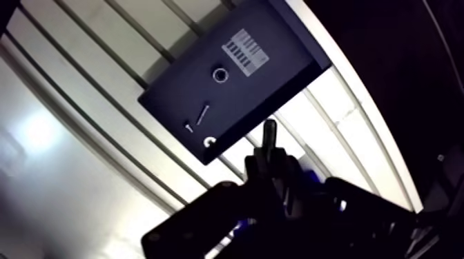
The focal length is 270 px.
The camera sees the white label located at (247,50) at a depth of 12.2 inches.
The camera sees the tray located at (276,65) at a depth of 12.5 inches.
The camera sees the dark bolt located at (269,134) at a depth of 6.8 inches.
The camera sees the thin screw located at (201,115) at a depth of 13.4 inches.
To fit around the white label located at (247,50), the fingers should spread 2.0 inches.
